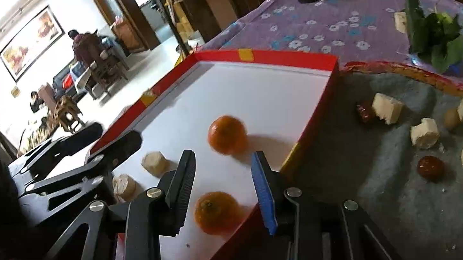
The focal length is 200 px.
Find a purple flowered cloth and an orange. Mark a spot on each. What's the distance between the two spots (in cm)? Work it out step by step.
Purple flowered cloth: pixel (351, 24), depth ≈ 27.7 cm
Orange: pixel (227, 130), depth ≈ 16.3 cm
Difference in the image plane ≈ 28.5 cm
Depth difference = 27.7 − 16.3 = 11.4 cm
Straight-line distance = √(difference in the image plane² + depth difference²) = √(28.5² + 11.4²) = 30.7 cm
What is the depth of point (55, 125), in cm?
305.4
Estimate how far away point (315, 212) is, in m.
0.062
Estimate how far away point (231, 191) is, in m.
0.151
